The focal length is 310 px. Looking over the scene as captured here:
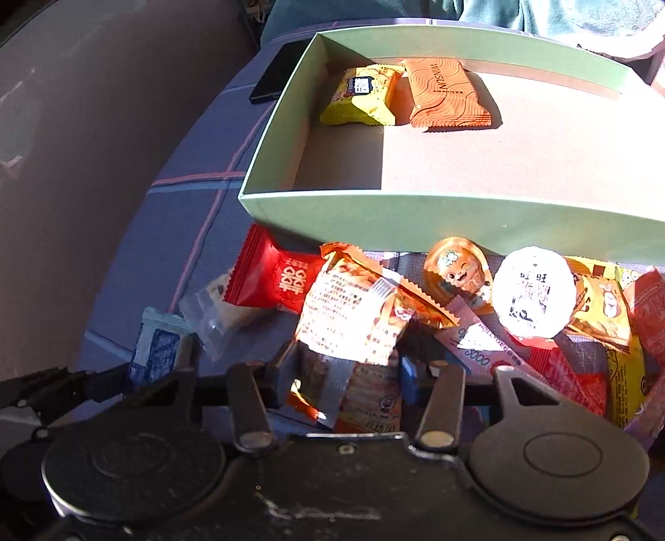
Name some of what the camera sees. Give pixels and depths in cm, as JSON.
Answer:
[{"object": "yellow packet", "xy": [362, 98], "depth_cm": 23.3}, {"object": "orange packet", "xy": [447, 94], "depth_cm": 21.6}, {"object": "green box", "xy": [416, 212], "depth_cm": 15.1}, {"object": "round white jelly cup", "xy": [534, 291], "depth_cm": 14.2}, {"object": "red packet", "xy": [274, 277], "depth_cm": 17.0}]

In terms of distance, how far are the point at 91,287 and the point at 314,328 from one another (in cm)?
81.9

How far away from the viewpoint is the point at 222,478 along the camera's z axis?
0.143ft

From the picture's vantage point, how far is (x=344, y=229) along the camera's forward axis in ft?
0.57

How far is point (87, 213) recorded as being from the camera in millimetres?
581

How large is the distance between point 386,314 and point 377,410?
0.04 metres

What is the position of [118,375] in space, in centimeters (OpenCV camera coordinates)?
(-15.3, 6.9, 15.9)

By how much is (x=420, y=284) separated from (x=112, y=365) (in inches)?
9.97

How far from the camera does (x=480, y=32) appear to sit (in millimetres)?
222

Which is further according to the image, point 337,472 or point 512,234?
point 512,234

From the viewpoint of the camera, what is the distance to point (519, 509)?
0.03 meters

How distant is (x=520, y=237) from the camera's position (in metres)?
0.15

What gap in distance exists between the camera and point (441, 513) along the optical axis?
0.120 feet

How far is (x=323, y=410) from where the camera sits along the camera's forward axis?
12.0 cm

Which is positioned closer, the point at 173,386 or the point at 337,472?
the point at 337,472

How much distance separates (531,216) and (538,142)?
0.435 ft

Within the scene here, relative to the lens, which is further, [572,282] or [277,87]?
[277,87]

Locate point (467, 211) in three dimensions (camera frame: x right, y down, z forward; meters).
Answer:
(0.060, -0.030, 0.143)
